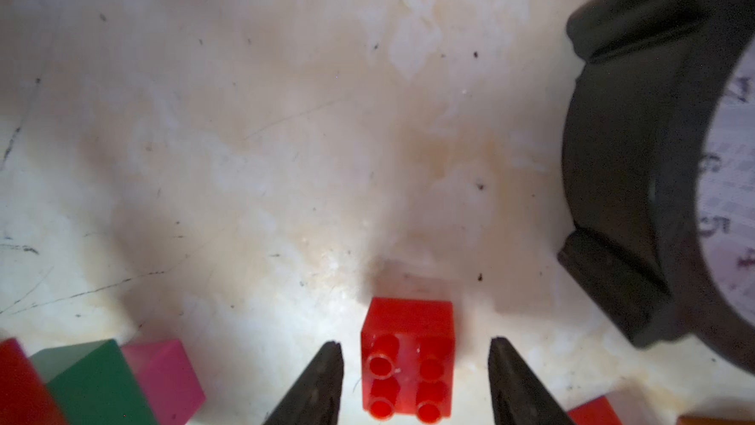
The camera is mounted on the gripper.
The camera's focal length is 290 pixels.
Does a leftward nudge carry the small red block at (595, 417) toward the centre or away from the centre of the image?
Toward the centre.
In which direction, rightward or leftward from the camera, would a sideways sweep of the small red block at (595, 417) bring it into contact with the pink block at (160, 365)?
Leftward.
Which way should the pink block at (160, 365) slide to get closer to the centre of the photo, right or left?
Right.
